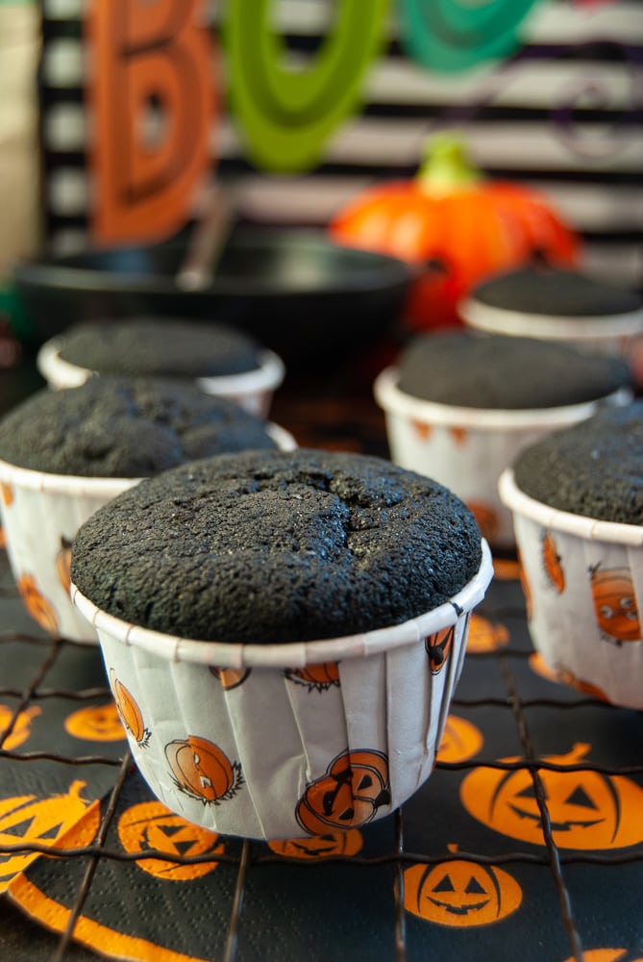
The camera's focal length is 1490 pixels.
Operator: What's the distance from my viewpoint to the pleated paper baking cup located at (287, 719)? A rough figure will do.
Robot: 27 cm.
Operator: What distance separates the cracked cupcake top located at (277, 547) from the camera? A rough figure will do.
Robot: 28 cm.
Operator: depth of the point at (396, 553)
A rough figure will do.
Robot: 28 cm.
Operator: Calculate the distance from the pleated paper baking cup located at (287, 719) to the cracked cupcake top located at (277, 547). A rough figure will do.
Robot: 3 cm.
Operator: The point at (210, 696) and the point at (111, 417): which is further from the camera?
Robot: The point at (111, 417).
